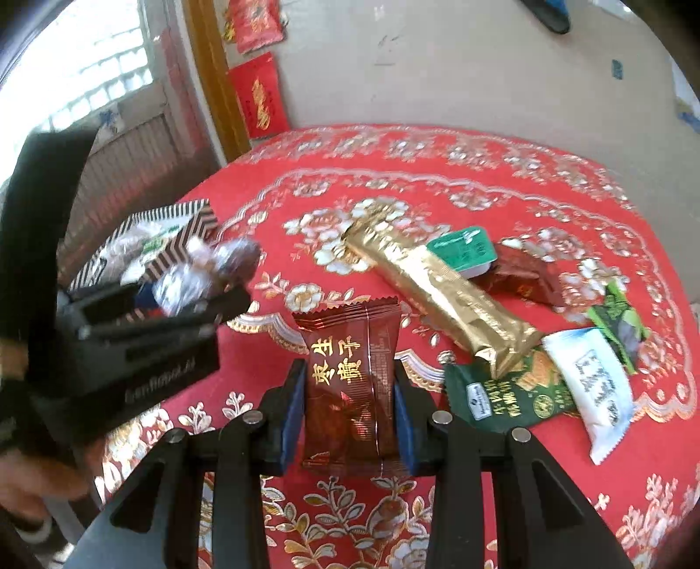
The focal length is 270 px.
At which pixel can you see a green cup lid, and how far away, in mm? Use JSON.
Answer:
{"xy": [463, 249], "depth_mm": 169}

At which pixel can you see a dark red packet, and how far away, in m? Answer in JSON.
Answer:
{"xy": [525, 271], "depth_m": 0.159}

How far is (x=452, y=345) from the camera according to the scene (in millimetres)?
155

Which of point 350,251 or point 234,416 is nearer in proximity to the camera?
point 234,416

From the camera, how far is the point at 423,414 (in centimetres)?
7.7

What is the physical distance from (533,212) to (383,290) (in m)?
0.202

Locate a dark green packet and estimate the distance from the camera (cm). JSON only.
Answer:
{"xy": [502, 393], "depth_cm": 12.1}

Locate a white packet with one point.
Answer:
[590,389]

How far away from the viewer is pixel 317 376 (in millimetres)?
101

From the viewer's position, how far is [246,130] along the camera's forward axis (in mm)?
631

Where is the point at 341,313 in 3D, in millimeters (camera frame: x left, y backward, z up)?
(2, -115, -8)

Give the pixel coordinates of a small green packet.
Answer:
(621,320)

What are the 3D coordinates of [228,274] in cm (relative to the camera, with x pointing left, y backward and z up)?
(5.5, -11.7, 0.9)

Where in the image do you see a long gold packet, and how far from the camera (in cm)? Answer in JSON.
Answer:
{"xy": [442, 297], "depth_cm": 15.0}

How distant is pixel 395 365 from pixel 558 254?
8.07 inches

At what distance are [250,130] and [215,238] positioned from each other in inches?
21.62

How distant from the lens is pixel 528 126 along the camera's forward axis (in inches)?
15.23

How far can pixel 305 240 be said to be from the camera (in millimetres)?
250

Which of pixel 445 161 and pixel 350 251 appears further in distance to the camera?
pixel 445 161

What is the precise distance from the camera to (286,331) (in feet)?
0.600

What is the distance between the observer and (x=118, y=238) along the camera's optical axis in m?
0.293

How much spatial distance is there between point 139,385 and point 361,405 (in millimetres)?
78

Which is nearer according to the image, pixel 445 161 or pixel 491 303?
pixel 491 303
